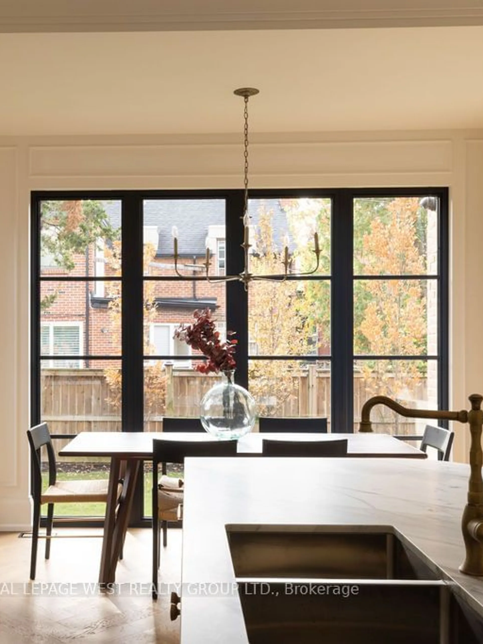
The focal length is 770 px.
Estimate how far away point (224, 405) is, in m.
3.803
